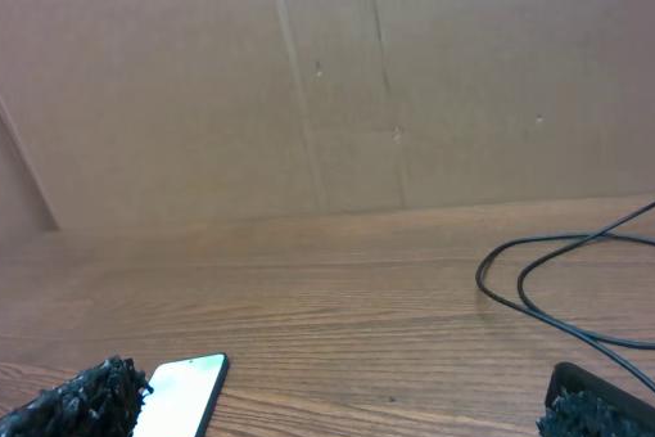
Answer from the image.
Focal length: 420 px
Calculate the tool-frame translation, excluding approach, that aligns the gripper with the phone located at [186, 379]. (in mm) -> Move 149 mm to the left and 214 mm down.
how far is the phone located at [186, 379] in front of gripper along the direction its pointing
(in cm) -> Something like 21.7 cm.
